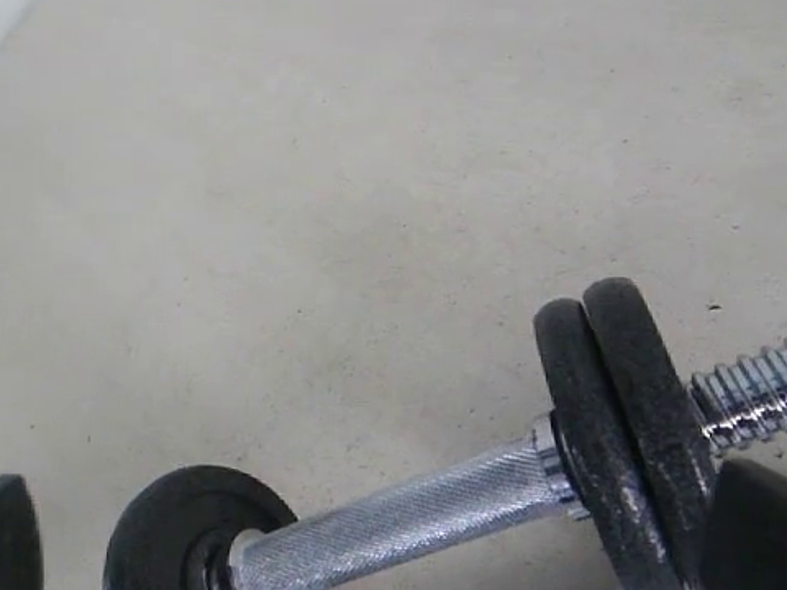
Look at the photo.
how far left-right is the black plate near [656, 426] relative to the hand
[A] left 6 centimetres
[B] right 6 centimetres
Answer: B
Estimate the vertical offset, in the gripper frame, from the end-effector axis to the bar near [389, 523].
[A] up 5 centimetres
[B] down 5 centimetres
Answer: B
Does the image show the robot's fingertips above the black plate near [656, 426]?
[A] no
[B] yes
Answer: A
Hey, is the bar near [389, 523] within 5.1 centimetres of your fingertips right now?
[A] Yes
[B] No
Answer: B
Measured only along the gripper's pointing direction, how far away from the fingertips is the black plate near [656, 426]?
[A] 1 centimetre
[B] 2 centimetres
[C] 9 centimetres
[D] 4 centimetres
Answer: D
